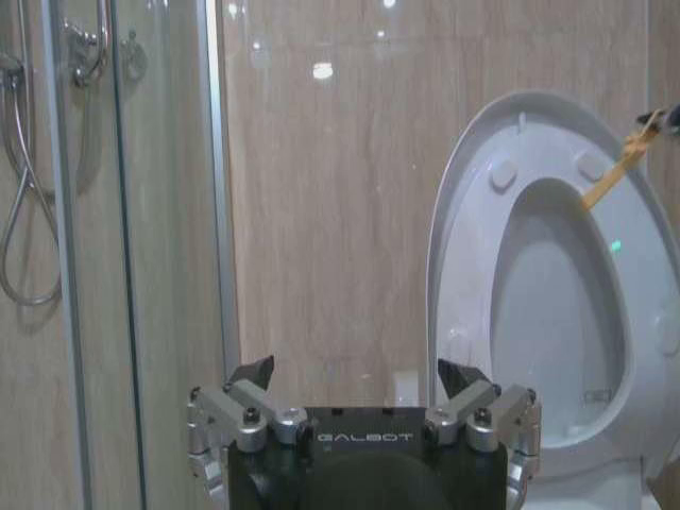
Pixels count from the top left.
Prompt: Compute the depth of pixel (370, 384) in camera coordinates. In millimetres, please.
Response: 865

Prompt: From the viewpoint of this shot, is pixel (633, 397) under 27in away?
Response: yes

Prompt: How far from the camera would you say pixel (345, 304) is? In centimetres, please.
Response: 86.7

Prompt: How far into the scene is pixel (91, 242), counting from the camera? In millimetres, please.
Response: 446

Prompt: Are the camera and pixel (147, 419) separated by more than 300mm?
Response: yes

